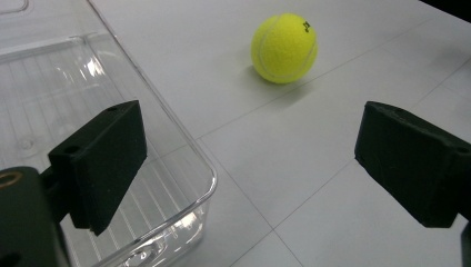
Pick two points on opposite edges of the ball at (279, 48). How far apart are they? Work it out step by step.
Actual size ≈ 6.3 cm
Opposite edges: (250, 48), (317, 48)
Size in pixels = 317 - 250 = 67 px
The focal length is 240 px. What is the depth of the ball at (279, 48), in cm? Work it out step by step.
Depth = focal length * actual size / size in pixels = 240 * 6.3 / 67 = 22.6 cm
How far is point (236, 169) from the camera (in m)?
0.189
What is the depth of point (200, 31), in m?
0.302
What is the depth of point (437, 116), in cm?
27.1
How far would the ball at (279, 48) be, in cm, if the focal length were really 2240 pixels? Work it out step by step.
Depth = focal length * actual size / size in pixels = 2240 * 6.3 / 67 = 210.6 cm
